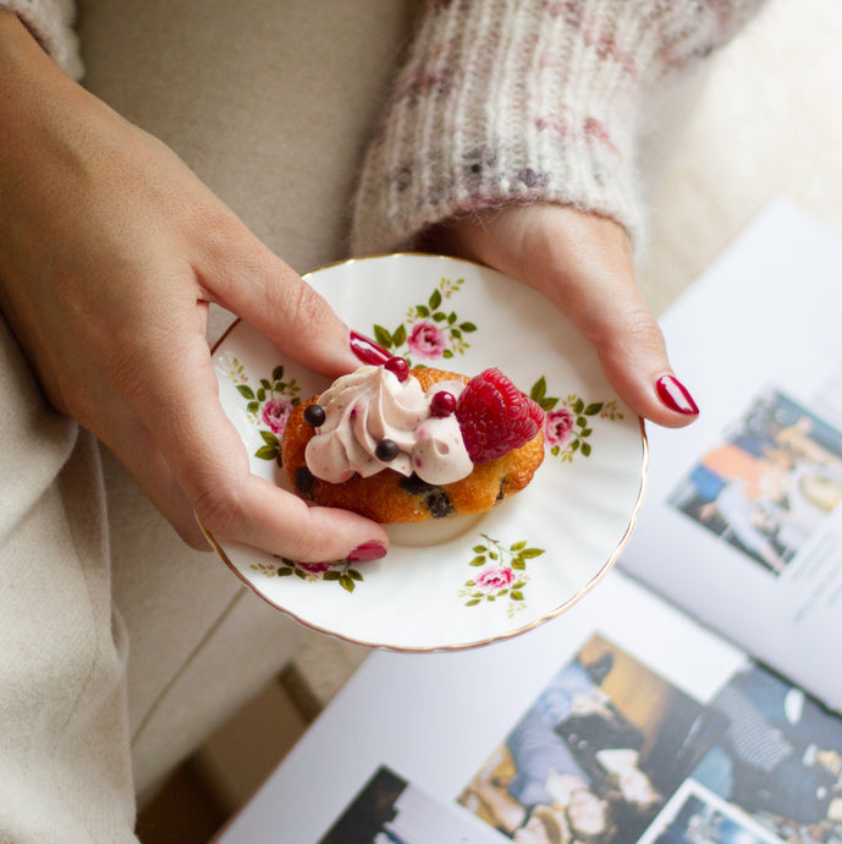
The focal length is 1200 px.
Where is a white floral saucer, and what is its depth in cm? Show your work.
Position in the image: (451, 552)
Edges: (352, 262), (532, 625)
Size in the image = √((532 − 352)² + (625 − 262)²) = 405 px
Actual size ≈ 13.3 cm
Depth = focal length × actual size ÷ size in the image = 1200 × 13.3 ÷ 405 = 39.4 cm
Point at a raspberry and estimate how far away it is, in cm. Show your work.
Position in the image: (495, 416)
Edges: (486, 370), (502, 454)
Size in the image = √((502 − 486)² + (454 − 370)²) = 86 px
Actual size ≈ 2.6 cm
Depth = focal length × actual size ÷ size in the image = 1200 × 2.6 ÷ 86 = 36.3 cm
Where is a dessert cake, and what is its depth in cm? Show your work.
Position in the image: (413, 443)
Edges: (281, 450), (543, 438)
Size in the image = √((543 − 281)² + (450 − 438)²) = 262 px
Actual size ≈ 8.2 cm
Depth = focal length × actual size ÷ size in the image = 1200 × 8.2 ÷ 262 = 37.6 cm
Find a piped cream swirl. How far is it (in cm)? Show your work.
Position in the image: (386, 418)
Edges: (319, 426), (461, 438)
Size in the image = √((461 − 319)² + (438 − 426)²) = 143 px
Actual size ≈ 4.4 cm
Depth = focal length × actual size ÷ size in the image = 1200 × 4.4 ÷ 143 = 36.9 cm
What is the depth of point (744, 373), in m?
0.523
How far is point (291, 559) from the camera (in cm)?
37.2
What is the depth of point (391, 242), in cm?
44.2
